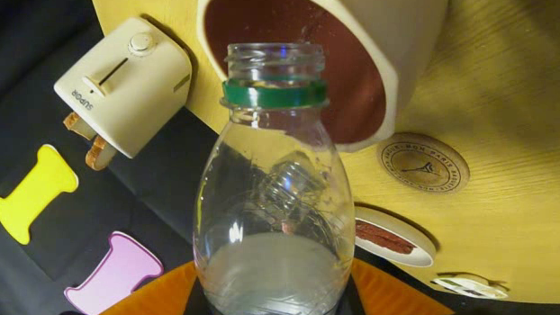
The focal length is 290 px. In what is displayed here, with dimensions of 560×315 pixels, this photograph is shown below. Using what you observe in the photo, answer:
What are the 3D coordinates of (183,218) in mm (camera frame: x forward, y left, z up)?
(617, 213, -156)

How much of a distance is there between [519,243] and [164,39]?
0.559 metres

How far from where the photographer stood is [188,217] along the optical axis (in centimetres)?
61.9

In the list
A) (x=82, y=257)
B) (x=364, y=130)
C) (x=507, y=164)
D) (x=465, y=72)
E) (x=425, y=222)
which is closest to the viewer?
(x=364, y=130)

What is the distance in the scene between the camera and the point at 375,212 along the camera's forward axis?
422 millimetres

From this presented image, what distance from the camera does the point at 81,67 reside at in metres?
0.306

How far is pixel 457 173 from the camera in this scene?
24.1cm

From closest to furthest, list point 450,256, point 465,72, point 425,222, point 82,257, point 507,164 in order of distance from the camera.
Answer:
point 465,72, point 507,164, point 425,222, point 450,256, point 82,257

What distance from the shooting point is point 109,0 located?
0.362m

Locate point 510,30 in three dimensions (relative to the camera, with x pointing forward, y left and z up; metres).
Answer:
(0.103, -0.121, 0.073)

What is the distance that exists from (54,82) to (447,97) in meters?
0.986

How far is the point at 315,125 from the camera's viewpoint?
90 millimetres

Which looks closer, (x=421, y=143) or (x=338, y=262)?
(x=338, y=262)

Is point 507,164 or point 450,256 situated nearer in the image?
point 507,164

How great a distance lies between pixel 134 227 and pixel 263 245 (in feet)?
2.051

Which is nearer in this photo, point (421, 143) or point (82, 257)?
point (421, 143)

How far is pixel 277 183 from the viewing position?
8.6 cm

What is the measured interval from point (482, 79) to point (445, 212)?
0.244 m

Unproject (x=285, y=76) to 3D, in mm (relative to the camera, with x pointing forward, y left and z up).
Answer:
(79, -2, 26)

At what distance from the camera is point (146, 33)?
1.071ft

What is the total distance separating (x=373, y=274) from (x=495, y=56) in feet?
0.489

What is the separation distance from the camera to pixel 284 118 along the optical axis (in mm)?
85
